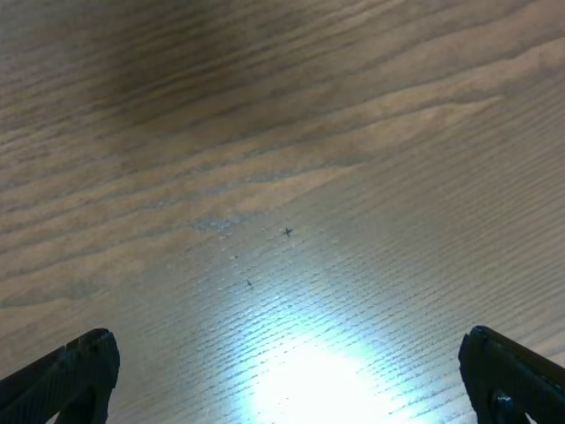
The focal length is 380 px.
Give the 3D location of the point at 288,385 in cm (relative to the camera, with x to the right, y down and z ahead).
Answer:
(0.4, 10.6, 23.3)

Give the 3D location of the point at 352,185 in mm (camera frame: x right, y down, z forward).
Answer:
(43, -16, 232)

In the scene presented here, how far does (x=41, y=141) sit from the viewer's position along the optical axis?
21.3 cm

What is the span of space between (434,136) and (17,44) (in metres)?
0.245

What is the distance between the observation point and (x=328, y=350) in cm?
23.5

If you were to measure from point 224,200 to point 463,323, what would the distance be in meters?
0.172

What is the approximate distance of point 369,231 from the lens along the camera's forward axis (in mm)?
235

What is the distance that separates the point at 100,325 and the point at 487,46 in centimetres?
29.0

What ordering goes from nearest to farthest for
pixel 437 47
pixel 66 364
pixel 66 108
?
pixel 66 364 → pixel 66 108 → pixel 437 47

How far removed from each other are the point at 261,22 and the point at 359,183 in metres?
0.110

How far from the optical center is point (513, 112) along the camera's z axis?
0.242 metres

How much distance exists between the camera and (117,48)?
0.704 ft

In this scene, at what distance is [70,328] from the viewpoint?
0.218 m

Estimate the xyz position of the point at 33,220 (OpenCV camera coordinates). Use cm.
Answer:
(-13.8, 0.5, 21.4)

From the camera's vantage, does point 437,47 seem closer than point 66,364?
No

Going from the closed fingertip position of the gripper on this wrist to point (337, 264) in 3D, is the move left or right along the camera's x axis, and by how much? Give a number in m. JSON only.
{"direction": "right", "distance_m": 0.032}

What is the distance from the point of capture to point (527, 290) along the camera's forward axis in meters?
0.248

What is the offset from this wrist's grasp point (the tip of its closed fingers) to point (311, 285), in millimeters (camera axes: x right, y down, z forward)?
(16, 11, 137)

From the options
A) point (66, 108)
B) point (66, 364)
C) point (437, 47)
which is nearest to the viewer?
point (66, 364)

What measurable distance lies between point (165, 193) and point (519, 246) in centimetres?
22.7

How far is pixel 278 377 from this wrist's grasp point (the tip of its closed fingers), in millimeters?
153

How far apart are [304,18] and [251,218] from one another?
12.2 centimetres

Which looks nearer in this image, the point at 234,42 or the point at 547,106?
the point at 234,42

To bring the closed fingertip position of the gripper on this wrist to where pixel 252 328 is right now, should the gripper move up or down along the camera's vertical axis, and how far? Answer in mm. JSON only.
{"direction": "down", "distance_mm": 36}

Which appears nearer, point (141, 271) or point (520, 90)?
point (141, 271)

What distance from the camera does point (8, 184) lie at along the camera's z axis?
212 mm

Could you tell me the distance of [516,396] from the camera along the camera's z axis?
2.90 inches
